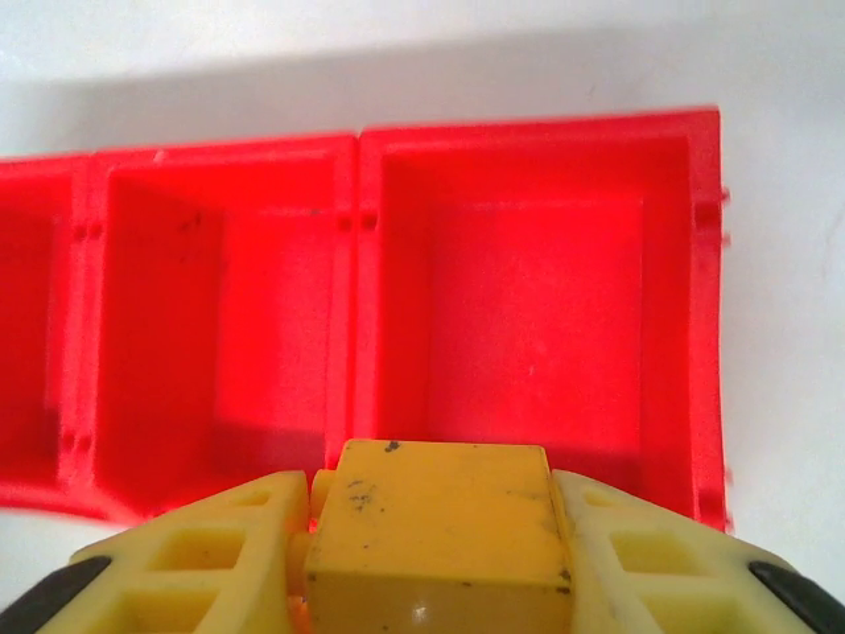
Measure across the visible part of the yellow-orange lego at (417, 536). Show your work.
Real span ~ 3.3 cm
Endpoints: (314, 536), (559, 536)
Apparent span = 559 - 314 = 245 px
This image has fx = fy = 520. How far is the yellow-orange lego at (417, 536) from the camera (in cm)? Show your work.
Distance from the camera = focal length * real span / apparent span = 520 * 3.3 / 245 = 7.0 cm
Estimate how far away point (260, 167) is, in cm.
20.7
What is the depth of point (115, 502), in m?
0.225
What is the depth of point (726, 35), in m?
0.235
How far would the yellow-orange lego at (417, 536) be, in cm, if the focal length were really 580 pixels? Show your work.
Distance from the camera = focal length * real span / apparent span = 580 * 3.3 / 245 = 7.8 cm
